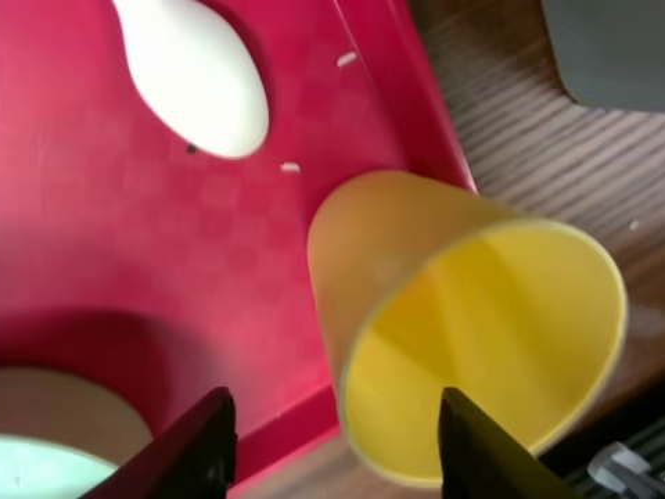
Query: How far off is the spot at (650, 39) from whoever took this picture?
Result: Around 13.1cm.
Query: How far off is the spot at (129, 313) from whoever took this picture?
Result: Around 16.6cm.
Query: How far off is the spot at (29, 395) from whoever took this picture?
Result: Around 15.1cm.
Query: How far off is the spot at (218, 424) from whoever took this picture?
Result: Around 8.3cm.
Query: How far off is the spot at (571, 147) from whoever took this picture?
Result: Around 18.6cm.
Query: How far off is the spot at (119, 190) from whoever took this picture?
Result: Around 14.8cm.
